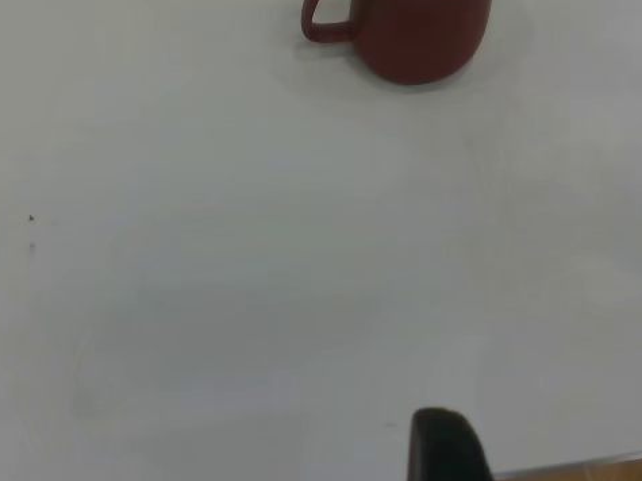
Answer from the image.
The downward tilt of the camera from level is 62 degrees.
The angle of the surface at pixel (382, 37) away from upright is 1 degree.
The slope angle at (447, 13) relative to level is 88 degrees.
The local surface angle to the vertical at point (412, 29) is 1 degree.
